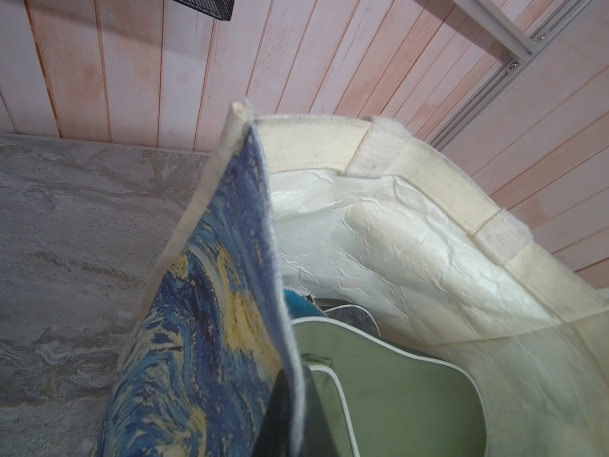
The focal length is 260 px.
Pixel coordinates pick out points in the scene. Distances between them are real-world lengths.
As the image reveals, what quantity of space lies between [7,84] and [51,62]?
63 mm

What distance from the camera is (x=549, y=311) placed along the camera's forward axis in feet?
0.65

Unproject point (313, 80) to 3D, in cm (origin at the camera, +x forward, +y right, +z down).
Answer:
(48.9, 1.5, -26.1)

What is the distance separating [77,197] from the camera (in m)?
0.34

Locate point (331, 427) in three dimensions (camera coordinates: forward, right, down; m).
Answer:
(0.167, 0.018, 0.123)

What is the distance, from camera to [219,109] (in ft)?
1.50

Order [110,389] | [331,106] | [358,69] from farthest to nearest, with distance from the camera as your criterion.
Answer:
1. [331,106]
2. [358,69]
3. [110,389]

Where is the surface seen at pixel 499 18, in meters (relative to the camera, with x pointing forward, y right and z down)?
(0.502, 0.367, -0.368)

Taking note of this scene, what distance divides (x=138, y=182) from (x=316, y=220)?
33.2 cm

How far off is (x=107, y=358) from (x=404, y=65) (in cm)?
67.7

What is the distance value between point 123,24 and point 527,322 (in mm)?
527

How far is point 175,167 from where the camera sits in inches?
17.05

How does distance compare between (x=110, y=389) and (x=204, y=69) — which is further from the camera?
(x=204, y=69)

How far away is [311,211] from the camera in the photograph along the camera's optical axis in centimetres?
18.1

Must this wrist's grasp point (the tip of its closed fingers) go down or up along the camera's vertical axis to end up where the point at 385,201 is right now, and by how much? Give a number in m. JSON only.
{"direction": "up", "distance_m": 0.071}

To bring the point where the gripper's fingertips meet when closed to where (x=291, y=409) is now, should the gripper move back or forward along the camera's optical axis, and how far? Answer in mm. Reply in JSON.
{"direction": "back", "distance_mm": 27}

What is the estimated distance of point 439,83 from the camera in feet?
2.06

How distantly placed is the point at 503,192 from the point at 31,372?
94.6cm

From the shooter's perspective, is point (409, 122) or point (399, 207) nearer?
point (399, 207)

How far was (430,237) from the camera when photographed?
19.9 cm

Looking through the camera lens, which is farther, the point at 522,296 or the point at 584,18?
the point at 584,18

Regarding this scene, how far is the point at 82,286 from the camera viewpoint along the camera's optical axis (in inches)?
11.25

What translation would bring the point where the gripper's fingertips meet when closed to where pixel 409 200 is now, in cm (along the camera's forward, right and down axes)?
(9.0, 7.7, -7.1)

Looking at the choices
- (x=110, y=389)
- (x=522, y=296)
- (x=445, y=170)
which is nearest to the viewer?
(x=445, y=170)

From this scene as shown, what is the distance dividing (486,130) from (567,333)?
66.8 centimetres

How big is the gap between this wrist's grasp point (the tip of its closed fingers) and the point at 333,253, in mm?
155

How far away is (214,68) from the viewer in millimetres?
404
